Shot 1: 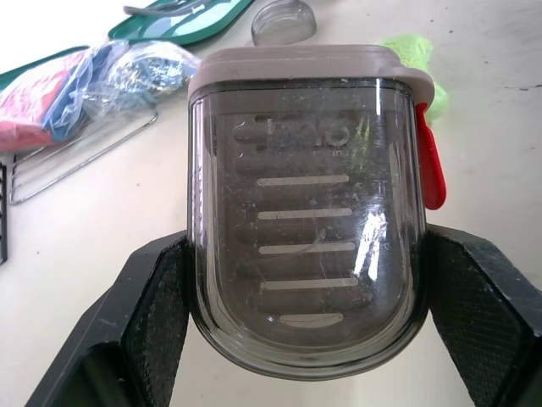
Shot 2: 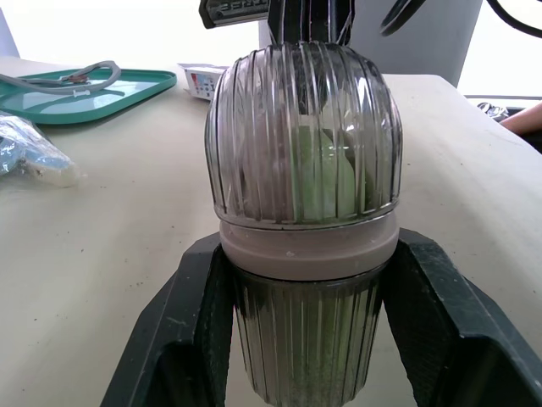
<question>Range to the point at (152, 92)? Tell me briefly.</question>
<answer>It's roughly 435 mm from the lens.</answer>
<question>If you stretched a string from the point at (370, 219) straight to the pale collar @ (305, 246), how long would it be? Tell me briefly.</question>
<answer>I'd say 14 mm.</answer>
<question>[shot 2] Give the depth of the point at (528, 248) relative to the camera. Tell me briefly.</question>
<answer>Its depth is about 189 mm.</answer>
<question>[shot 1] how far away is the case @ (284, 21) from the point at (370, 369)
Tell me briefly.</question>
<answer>Roughly 334 mm.</answer>
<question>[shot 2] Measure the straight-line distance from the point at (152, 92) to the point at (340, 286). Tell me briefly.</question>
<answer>Approximately 436 mm.</answer>
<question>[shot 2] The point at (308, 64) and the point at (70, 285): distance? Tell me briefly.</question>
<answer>Roughly 167 mm.</answer>
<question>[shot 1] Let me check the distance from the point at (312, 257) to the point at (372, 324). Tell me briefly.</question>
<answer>Best guess: 22 mm.</answer>
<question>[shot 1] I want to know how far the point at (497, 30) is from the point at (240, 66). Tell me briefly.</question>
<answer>My estimate is 251 mm.</answer>
